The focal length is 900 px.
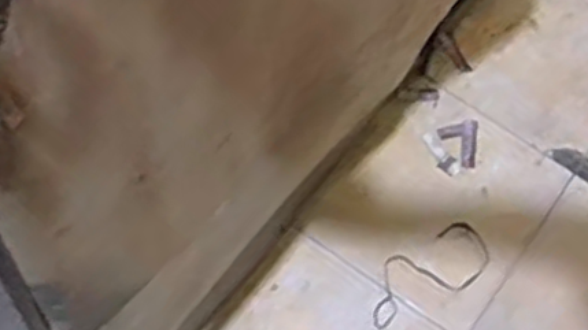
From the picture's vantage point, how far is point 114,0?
56.1cm

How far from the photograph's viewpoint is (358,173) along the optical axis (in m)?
1.548

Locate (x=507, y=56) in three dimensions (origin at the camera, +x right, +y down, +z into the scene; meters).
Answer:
(0.399, -0.201, 1.684)

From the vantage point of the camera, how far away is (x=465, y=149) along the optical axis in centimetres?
160.6

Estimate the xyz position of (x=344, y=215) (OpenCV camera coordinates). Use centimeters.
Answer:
(8.6, 8.6, 150.8)

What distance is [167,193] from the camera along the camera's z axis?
791mm

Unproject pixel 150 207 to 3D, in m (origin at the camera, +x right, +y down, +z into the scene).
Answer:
(-0.122, 0.037, 0.772)

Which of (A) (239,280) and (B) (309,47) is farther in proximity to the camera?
(A) (239,280)

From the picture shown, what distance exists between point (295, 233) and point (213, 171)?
658 mm

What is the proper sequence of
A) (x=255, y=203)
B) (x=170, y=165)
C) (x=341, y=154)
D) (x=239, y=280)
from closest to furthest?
(x=170, y=165) → (x=255, y=203) → (x=239, y=280) → (x=341, y=154)

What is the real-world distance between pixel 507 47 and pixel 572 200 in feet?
1.045

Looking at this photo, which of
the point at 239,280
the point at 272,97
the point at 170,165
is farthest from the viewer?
the point at 239,280

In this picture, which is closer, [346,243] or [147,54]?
[147,54]

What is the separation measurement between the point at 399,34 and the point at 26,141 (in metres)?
0.593

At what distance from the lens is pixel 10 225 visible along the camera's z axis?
62.4 centimetres

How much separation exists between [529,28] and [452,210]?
46.7cm

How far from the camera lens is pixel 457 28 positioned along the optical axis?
5.677 ft

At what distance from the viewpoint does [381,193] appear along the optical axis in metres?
1.541

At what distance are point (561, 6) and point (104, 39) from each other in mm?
1407

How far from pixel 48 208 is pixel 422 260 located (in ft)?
3.098

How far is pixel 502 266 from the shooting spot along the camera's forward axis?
4.959ft

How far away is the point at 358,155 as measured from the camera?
156.5 centimetres
